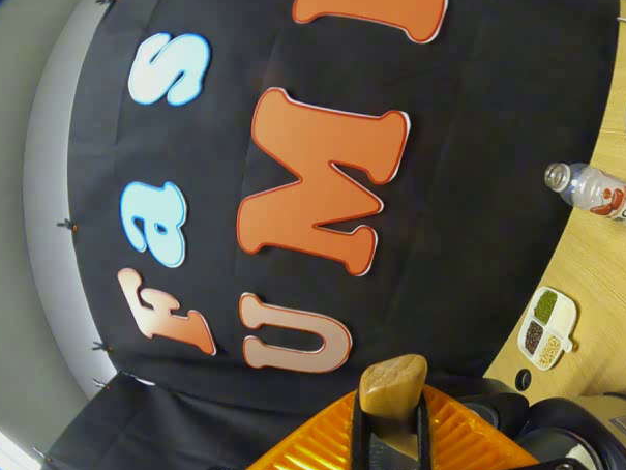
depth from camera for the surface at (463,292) It's roughly 26.4 in from the lens.
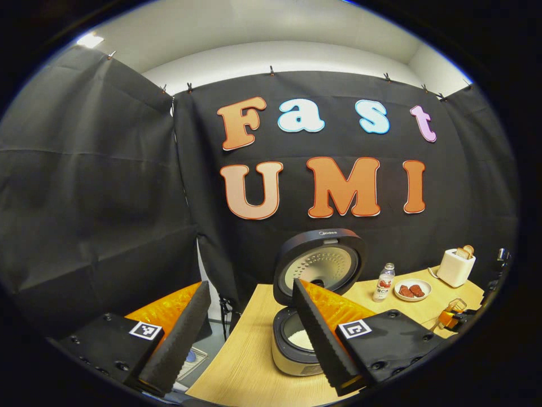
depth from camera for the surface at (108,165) It's roughly 17.0 in from the lens.
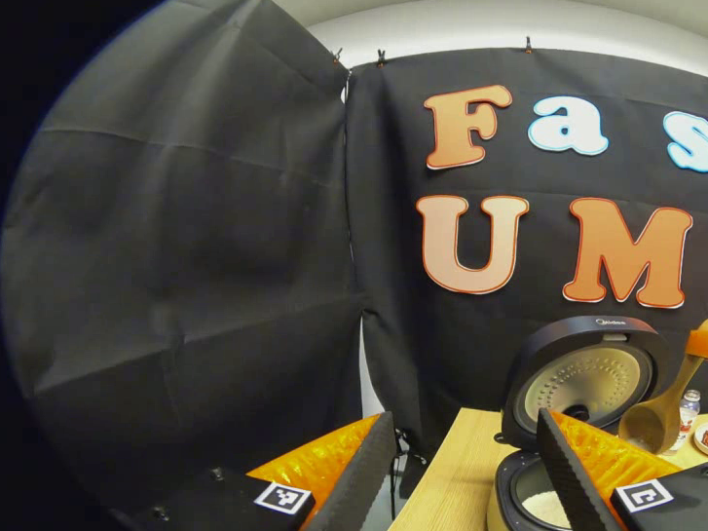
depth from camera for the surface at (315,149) It's roughly 34.2 in from the lens.
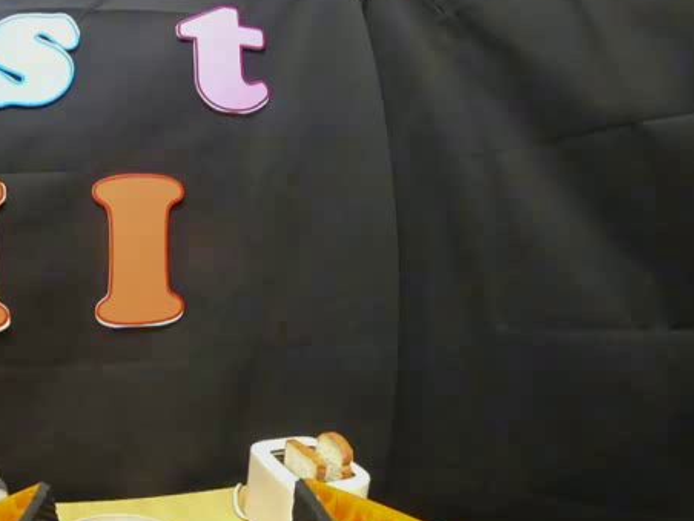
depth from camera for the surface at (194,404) It's roughly 33.9 in from the lens.
